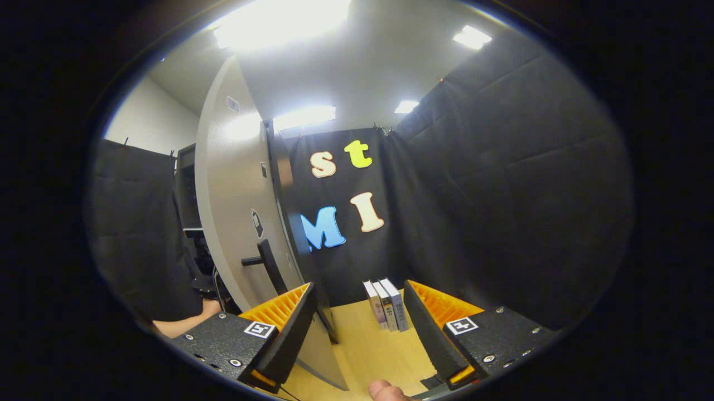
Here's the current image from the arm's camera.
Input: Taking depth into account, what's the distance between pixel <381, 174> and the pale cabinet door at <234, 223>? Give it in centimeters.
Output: Roughly 120.7 cm.
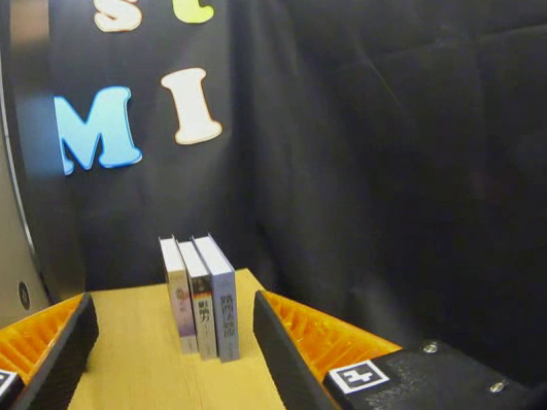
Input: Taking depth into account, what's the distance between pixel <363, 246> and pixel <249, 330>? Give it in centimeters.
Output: Roughly 41.0 cm.
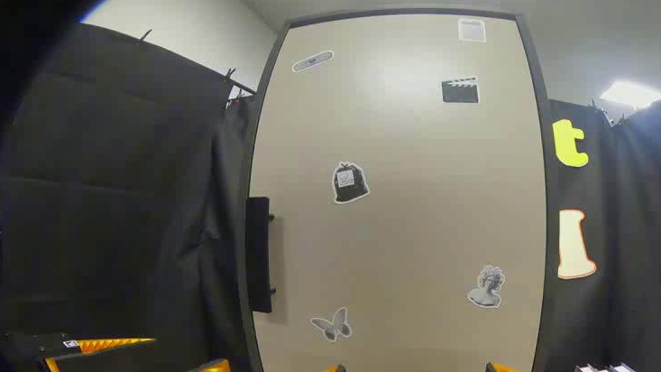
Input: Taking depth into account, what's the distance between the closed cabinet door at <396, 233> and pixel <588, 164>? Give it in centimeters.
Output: Roughly 117.3 cm.
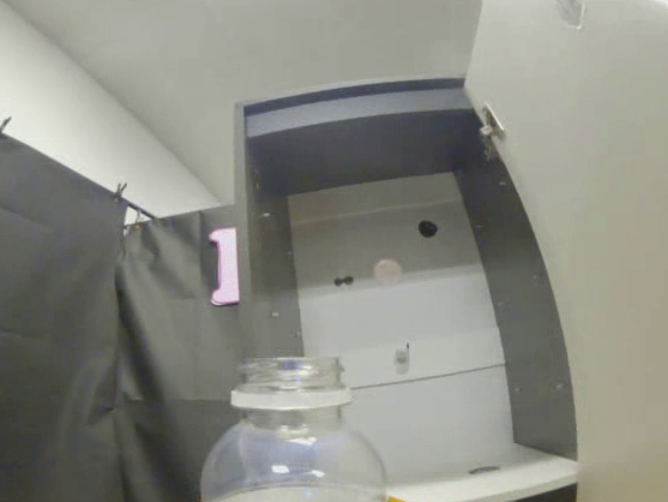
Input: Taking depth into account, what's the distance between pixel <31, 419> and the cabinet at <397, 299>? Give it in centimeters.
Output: Roughly 99.3 cm.
